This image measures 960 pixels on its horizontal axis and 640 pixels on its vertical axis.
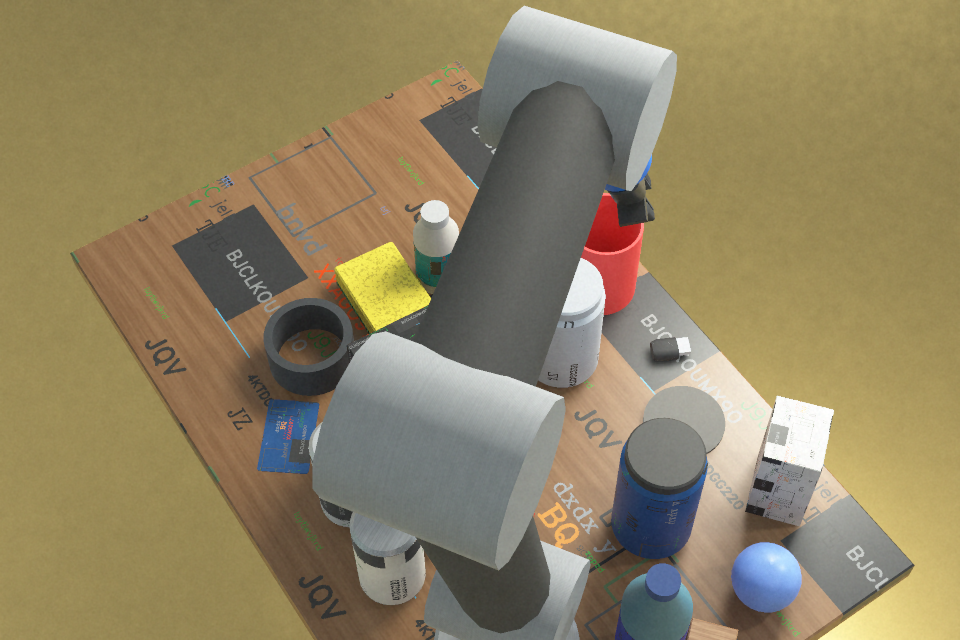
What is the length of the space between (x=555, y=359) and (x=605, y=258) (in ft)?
0.390

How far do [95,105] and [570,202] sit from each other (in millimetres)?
2270

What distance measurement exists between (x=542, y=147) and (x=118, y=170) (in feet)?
6.915

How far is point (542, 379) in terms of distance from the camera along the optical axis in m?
1.557

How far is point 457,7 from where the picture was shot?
3162 millimetres

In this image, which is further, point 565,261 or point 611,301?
point 611,301

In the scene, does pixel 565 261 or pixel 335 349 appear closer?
pixel 565 261

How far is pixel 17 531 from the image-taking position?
2483mm

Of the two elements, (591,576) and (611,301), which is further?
(611,301)

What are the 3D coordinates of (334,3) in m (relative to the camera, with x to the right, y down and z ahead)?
(-0.317, -0.689, 3.172)

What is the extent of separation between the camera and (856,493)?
2511 millimetres

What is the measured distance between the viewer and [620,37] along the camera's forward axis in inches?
40.64

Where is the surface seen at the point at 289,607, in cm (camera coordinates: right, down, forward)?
(-31.4, 47.4, 240.4)

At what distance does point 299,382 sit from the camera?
1541mm

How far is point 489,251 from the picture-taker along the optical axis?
2.947 feet

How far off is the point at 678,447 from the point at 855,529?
24.8 centimetres

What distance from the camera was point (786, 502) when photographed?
144.1 cm
